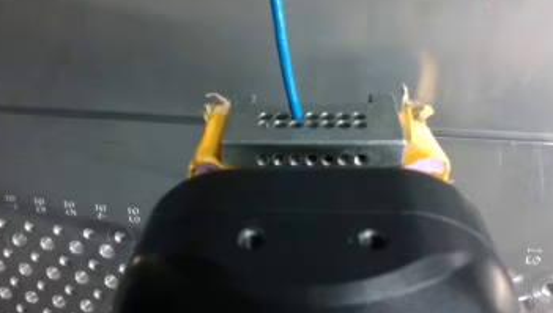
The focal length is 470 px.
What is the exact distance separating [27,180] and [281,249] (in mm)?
243

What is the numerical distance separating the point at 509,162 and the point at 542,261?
0.162 feet

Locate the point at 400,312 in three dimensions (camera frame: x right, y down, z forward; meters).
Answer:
(0.018, 0.022, 0.066)

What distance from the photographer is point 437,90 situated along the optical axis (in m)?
0.195

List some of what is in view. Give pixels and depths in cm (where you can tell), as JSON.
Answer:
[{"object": "grey connector", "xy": [311, 154], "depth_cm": 11.7}, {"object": "blue cable", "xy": [281, 41]}]

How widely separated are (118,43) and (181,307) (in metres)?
0.187

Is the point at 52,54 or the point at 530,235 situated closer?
the point at 530,235

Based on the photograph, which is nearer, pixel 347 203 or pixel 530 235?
pixel 347 203

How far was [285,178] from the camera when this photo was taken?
9.2 centimetres

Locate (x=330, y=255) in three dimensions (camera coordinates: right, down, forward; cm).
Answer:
(0.8, 1.5, 7.2)

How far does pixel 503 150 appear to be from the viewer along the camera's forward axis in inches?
7.70

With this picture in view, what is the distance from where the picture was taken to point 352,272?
2.72 inches

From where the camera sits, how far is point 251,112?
0.424 feet

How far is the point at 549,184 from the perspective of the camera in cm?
19.5

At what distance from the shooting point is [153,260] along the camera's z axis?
0.250 feet

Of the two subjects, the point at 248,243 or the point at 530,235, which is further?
the point at 530,235

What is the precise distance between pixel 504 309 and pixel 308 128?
0.064m

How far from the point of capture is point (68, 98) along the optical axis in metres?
0.248
